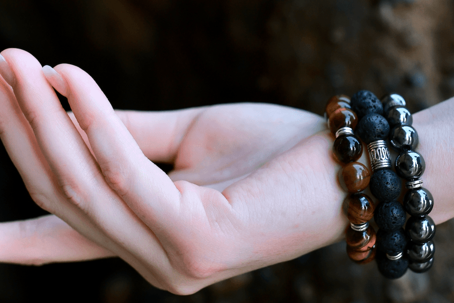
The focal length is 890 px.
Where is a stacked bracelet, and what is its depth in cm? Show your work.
Pixel: (383, 183)
Endpoints: (362, 90), (403, 274)
Size in the image = sqrt((403 - 362)**2 + (274 - 90)**2) = 189 px
Physical size ~ 7.3 cm
Distance from the camera = focal length * physical size / size in the image = 890 * 7.3 / 189 = 34.4 cm
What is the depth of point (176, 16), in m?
0.703
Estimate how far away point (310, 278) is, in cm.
52.4
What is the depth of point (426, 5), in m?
0.523
